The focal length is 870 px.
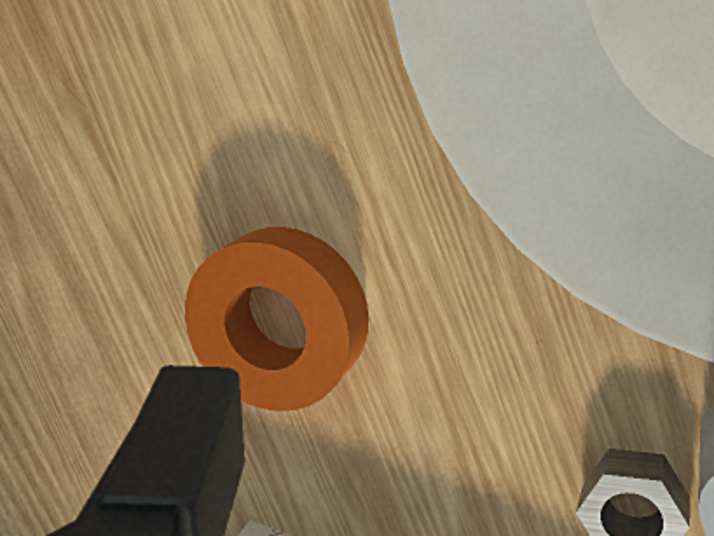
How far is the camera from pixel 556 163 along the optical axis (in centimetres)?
26.2

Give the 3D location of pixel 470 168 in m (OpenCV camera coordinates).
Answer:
(0.035, -0.030, 0.264)

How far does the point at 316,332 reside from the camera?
1.010ft

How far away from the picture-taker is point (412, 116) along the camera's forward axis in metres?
0.289

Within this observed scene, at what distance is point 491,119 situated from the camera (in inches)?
10.30

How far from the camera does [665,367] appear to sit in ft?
0.932

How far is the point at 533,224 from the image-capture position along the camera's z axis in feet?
0.866

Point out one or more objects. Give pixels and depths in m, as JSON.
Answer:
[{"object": "nut", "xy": [634, 529], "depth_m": 0.300}]

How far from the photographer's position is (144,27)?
0.316 meters

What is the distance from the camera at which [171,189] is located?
334 mm
